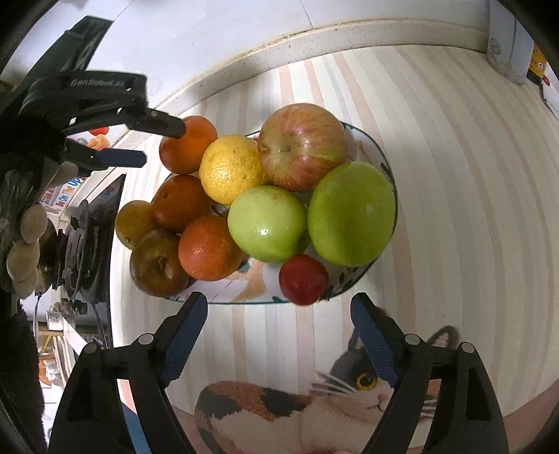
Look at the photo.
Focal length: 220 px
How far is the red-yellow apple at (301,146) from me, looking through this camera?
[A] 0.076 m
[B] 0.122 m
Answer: [B] 0.122 m
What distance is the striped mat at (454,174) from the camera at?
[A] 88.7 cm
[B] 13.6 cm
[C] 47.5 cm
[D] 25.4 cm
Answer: [B] 13.6 cm
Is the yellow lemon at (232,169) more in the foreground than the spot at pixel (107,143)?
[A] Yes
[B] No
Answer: [A] Yes
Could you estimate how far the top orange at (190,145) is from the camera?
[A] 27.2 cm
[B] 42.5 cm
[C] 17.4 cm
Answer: [C] 17.4 cm
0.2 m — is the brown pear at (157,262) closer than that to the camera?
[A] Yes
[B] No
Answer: [A] Yes
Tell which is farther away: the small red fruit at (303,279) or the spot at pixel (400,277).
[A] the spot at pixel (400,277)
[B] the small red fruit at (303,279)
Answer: [A] the spot at pixel (400,277)
